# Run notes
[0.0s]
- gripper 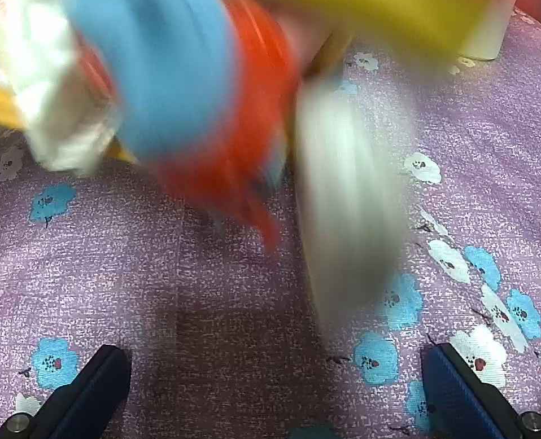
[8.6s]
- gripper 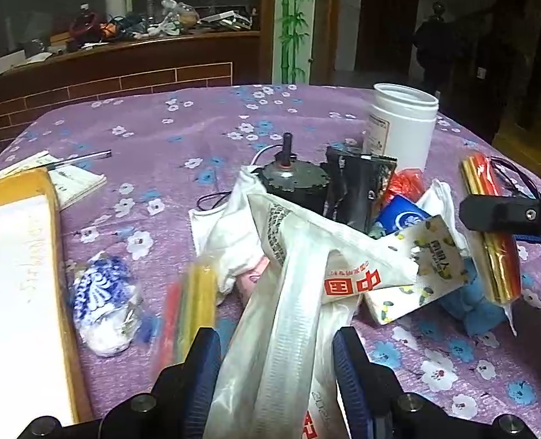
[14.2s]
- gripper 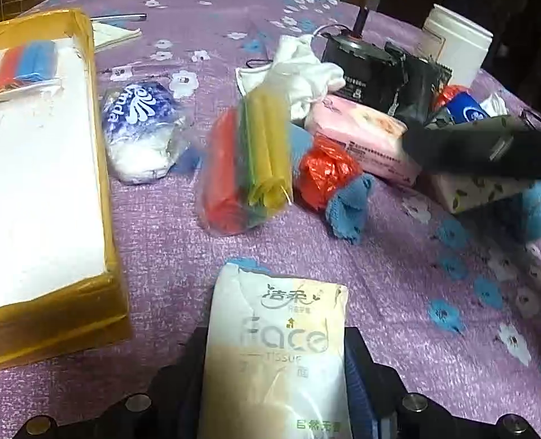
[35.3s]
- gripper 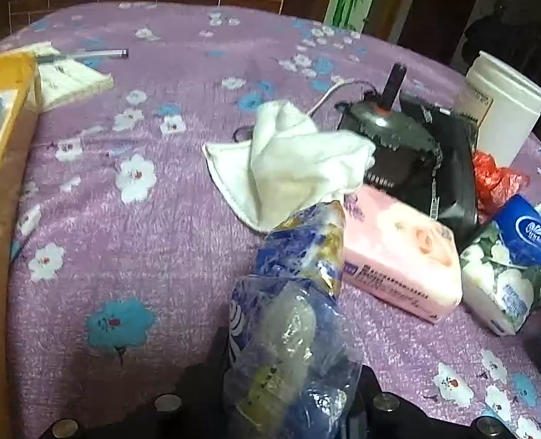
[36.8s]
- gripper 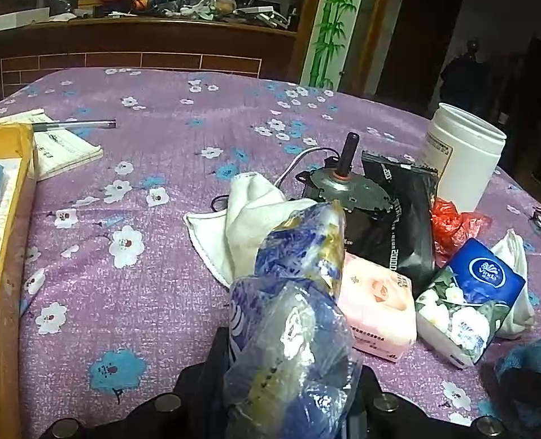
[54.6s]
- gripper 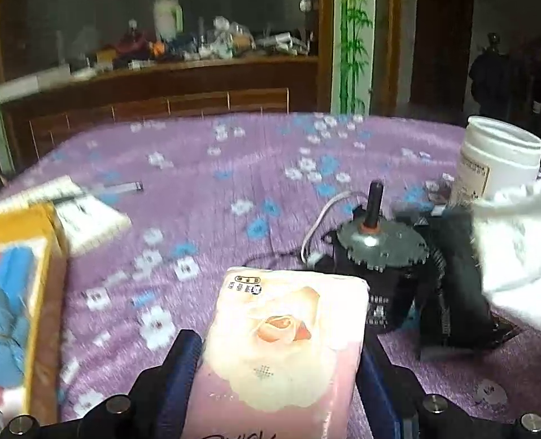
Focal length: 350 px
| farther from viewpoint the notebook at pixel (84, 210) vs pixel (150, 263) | the notebook at pixel (84, 210) |
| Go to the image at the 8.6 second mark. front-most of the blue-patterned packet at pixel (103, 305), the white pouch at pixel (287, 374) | the white pouch |
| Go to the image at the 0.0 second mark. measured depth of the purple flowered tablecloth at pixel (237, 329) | 115 mm |
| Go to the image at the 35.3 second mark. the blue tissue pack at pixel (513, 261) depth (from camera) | 156 mm |
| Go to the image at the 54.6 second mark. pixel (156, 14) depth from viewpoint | 1107 mm |
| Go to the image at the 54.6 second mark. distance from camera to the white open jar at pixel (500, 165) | 258 mm |
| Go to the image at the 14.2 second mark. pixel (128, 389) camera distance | 106 mm |
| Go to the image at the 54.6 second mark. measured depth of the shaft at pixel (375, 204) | 195 mm |
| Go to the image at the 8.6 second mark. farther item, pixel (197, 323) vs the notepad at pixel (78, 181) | the notepad at pixel (78, 181) |
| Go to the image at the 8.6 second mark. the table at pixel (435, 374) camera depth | 195 mm |
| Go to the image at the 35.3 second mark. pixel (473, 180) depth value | 202 mm |
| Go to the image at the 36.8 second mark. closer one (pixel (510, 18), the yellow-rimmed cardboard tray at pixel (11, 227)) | the yellow-rimmed cardboard tray at pixel (11, 227) |
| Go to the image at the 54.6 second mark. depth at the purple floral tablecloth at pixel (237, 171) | 423 mm |
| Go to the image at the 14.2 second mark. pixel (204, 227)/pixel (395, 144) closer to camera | pixel (204, 227) |
